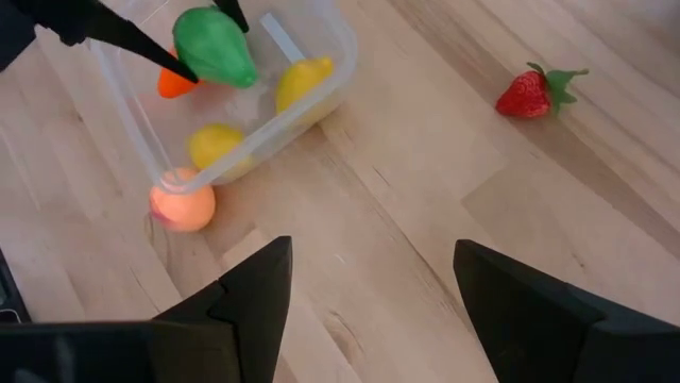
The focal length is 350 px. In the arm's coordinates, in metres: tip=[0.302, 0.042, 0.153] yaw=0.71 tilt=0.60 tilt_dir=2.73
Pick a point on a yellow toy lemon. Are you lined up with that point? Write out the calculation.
Yellow toy lemon: at (308, 72)
Going straight down, the gripper lands at: (411, 255)
Error right in the image ~ -0.066 m
Error up in the image ~ 0.130 m
Image right, in the arm's axes = (cos(yaw), sin(yaw)) = (cos(0.71), sin(0.71)) = (0.758, 0.652)
Image up, in the arm's axes = (-sin(yaw), cos(yaw)) = (-0.652, 0.758)
Move = error right * image right + error up * image up = -0.066 * (0.758, 0.652) + 0.130 * (-0.652, 0.758) = (-0.135, 0.056) m
Goal = tip + move = (0.302, 0.042) + (-0.135, 0.056) = (0.167, 0.098) m
Distance to move = sqrt((-0.135)**2 + 0.056**2) = 0.146 m
Lined up (within 0.02 m)? 0.146 >= 0.02, so no
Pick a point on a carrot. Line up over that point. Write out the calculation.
Carrot: at (175, 85)
Going straight down, the gripper lands at: (411, 255)
Error right in the image ~ -0.190 m
Error up in the image ~ 0.141 m
Image right, in the arm's axes = (cos(yaw), sin(yaw)) = (cos(0.71), sin(0.71)) = (0.758, 0.652)
Image up, in the arm's axes = (-sin(yaw), cos(yaw)) = (-0.652, 0.758)
Move = error right * image right + error up * image up = -0.190 * (0.758, 0.652) + 0.141 * (-0.652, 0.758) = (-0.236, -0.017) m
Goal = tip + move = (0.302, 0.042) + (-0.236, -0.017) = (0.066, 0.025) m
Distance to move = sqrt((-0.236)**2 + (-0.017)**2) = 0.237 m
Lined up before the move (within 0.02 m)? 0.237 >= 0.02, so no
